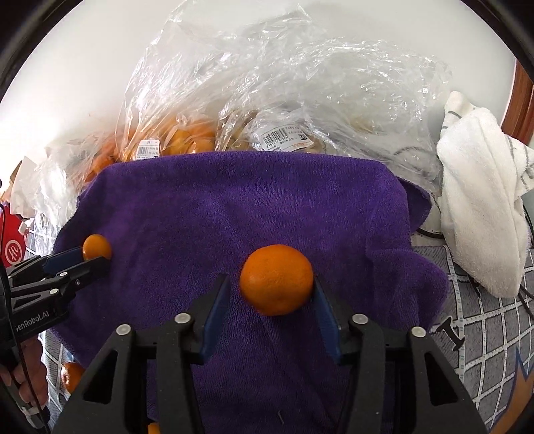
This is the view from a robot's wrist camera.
Which way, left or right, should the purple terry towel @ (182,220) be dragged across the image to reach the small oval orange citrus fruit @ (95,246)? Left
In this photo, with respect to the small oval orange citrus fruit @ (95,246), does the large orange @ (277,274) appear left or right? Right
Hey, can you tell me if the large orange @ (277,274) is narrower than 0.02 meters? Nope
When the purple terry towel @ (182,220) is moved over to the large orange @ (277,274), does it end up farther from the camera or closer to it? Closer
